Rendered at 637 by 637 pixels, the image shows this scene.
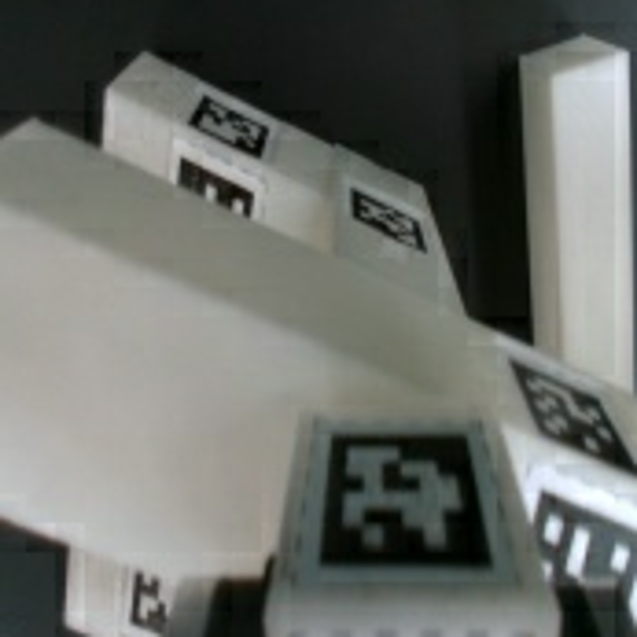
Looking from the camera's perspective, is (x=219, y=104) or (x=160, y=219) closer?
(x=160, y=219)

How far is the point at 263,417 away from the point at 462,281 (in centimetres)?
11.4

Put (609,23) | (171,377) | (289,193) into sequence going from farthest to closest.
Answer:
(609,23) → (289,193) → (171,377)

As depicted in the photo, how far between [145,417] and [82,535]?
0.053 feet

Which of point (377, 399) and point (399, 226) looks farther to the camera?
point (399, 226)

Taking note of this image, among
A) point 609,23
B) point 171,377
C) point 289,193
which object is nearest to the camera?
point 171,377

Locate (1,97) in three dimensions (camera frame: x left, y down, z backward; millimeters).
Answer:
(97, -38, -186)

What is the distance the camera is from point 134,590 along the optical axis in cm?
18.5

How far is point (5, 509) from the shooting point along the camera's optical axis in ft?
0.319

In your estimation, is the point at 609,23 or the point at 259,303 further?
the point at 609,23

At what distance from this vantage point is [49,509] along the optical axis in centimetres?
9.7

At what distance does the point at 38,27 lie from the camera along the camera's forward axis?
0.598 feet

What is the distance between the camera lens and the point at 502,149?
0.183 m

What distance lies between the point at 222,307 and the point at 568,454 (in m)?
0.061

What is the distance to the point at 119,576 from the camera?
18.4 centimetres

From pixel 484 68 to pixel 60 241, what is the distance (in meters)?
0.132

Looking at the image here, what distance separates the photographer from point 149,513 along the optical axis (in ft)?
0.320

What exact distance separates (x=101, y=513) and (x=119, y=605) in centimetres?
9.9

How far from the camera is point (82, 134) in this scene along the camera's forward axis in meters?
0.188

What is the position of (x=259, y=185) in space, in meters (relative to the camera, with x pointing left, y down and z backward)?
(0.015, -0.020, -0.153)

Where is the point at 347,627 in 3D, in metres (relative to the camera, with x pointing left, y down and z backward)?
(-0.003, 0.018, -0.061)

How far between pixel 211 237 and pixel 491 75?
4.30 inches

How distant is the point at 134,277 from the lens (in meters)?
0.091
